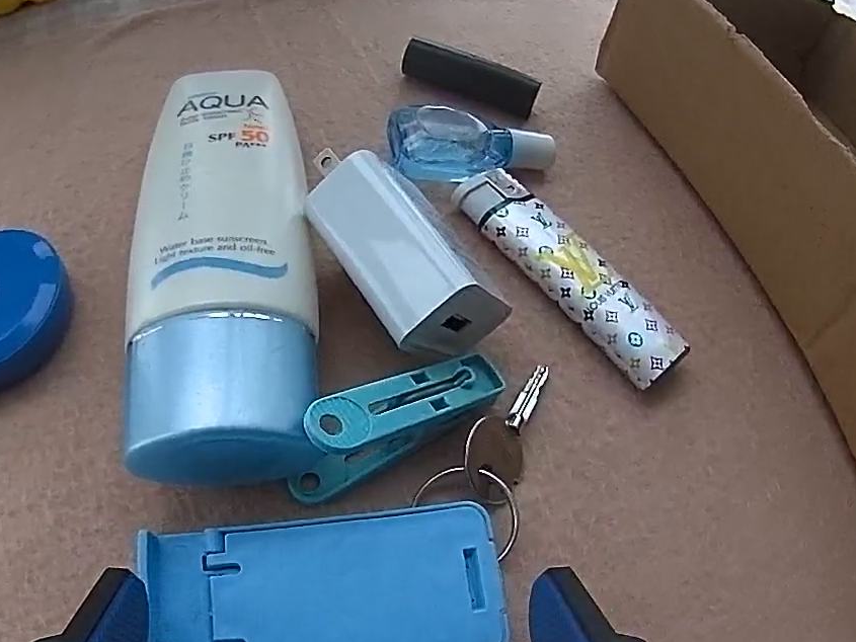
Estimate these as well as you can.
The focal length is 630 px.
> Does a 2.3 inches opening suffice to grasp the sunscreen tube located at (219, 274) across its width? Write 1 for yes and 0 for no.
1
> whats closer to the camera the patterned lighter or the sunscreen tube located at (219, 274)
sunscreen tube
